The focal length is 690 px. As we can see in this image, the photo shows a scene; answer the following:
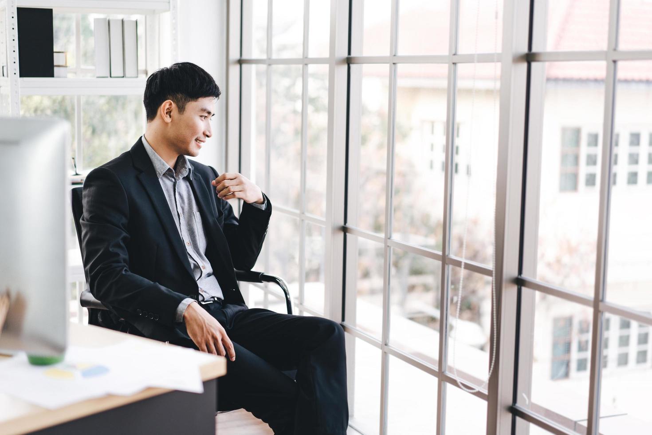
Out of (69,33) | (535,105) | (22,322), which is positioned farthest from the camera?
(69,33)

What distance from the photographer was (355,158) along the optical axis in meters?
2.84

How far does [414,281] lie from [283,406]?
69 centimetres

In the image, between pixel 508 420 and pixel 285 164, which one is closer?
pixel 508 420

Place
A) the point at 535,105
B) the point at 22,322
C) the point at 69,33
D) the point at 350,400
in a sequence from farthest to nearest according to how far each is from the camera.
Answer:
the point at 69,33 → the point at 350,400 → the point at 535,105 → the point at 22,322

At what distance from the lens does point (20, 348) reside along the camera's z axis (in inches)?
52.4

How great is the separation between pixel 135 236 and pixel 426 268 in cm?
101

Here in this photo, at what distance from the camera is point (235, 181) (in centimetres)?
246

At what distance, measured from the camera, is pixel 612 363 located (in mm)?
1779

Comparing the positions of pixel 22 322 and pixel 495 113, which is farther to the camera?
pixel 495 113

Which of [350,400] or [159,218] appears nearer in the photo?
[159,218]

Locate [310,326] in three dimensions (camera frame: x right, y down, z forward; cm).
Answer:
(-5, 36, 229)

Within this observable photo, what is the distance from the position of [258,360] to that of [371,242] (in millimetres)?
783

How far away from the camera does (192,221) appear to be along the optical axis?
8.19ft

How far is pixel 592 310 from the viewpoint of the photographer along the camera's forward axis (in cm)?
183

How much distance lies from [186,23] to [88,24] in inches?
19.6

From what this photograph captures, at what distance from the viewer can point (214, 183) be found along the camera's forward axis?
97.0 inches

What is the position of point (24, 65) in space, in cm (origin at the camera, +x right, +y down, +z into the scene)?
(-136, -68, 310)

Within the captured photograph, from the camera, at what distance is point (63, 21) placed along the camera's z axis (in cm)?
352

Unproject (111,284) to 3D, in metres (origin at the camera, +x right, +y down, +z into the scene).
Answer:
(-0.66, 0.21, 2.12)

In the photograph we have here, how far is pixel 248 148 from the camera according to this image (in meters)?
3.75

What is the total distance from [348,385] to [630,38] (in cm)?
183

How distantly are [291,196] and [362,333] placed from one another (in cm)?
86
